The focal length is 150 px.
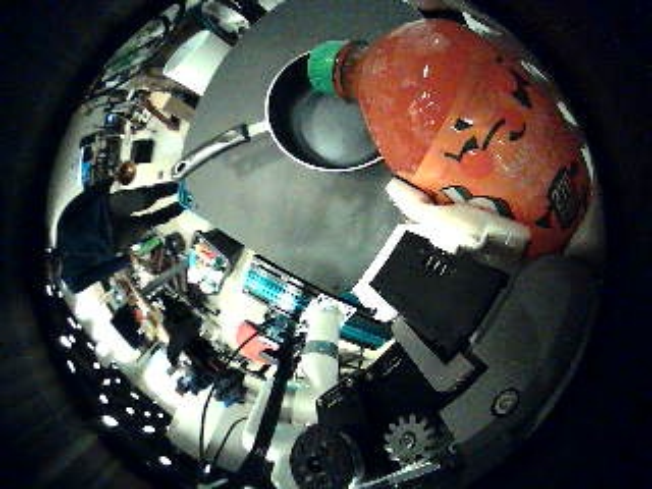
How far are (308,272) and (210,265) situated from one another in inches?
52.02

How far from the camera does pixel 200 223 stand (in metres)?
1.467

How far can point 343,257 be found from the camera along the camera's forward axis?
1.031 ft

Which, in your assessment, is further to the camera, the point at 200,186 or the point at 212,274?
the point at 212,274

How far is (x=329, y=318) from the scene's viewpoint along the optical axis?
0.443 metres

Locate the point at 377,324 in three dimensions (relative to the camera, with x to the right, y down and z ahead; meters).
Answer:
(0.205, 0.317, 0.524)

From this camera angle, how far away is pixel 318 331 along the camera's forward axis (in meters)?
0.402

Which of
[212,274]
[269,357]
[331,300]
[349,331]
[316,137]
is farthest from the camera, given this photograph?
[212,274]

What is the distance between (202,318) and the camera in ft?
8.849

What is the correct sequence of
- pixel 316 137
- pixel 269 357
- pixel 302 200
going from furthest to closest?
pixel 269 357 → pixel 302 200 → pixel 316 137

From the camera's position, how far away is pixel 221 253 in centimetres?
114.9

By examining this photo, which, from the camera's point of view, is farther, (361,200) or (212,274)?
(212,274)

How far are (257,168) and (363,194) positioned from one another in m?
0.211

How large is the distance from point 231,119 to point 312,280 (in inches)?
15.91

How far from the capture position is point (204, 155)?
0.167 metres

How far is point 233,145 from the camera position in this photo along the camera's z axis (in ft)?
0.554

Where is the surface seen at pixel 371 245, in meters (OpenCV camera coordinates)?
(0.094, 0.009, 0.296)

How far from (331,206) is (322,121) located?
155 mm

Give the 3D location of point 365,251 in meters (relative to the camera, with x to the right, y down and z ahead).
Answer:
(0.084, 0.021, 0.302)

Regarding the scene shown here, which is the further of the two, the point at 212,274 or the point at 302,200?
the point at 212,274

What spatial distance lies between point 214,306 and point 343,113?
3.278 meters

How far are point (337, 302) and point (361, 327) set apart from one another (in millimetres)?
183

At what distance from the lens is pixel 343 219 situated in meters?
0.287
